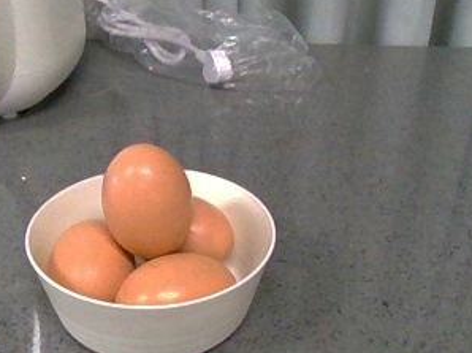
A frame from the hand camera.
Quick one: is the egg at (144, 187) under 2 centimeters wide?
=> No.
